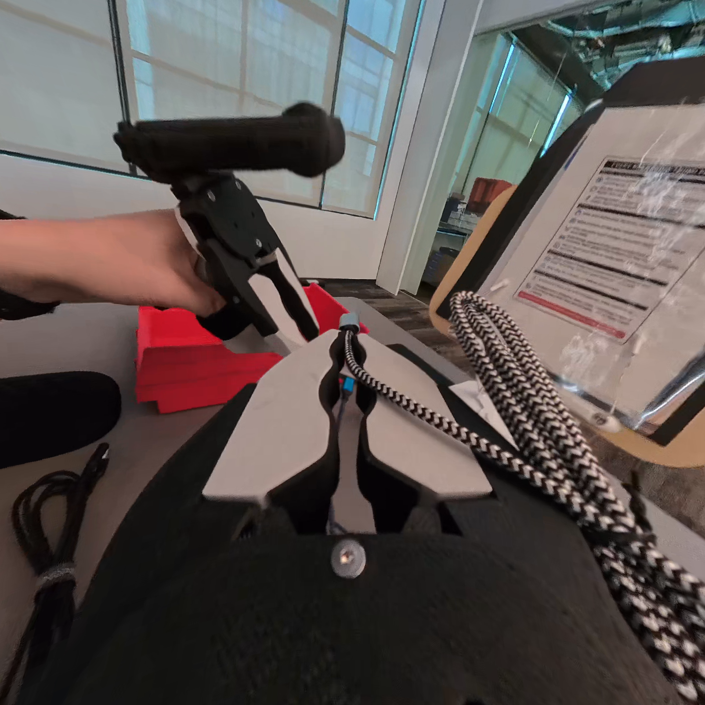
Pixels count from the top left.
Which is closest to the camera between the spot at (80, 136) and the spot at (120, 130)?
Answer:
The spot at (120, 130).
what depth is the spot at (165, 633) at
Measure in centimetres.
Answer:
About 4.2 cm.
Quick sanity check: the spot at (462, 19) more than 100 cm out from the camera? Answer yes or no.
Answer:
Yes.
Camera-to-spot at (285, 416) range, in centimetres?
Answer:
About 8.4 cm.
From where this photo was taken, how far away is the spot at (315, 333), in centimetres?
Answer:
About 26.6 cm.
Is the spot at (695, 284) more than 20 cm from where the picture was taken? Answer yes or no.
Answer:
Yes.
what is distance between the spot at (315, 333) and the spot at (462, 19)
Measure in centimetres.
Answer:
About 376.9 cm.
